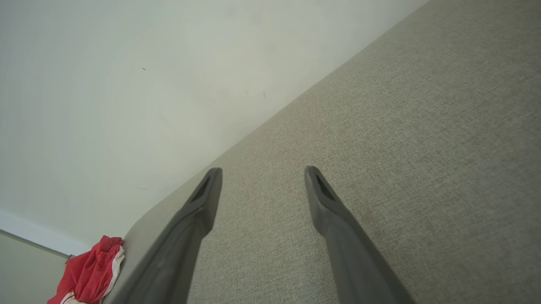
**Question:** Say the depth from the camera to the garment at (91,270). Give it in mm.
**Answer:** 401

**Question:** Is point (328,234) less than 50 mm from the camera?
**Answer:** no

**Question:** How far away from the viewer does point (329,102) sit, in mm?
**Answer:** 286

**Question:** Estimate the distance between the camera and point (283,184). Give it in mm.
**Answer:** 241

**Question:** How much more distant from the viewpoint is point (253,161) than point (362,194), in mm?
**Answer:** 146

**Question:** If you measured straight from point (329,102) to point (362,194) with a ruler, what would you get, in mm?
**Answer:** 154

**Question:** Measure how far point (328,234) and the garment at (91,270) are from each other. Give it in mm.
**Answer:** 550

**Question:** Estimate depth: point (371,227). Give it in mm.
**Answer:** 153

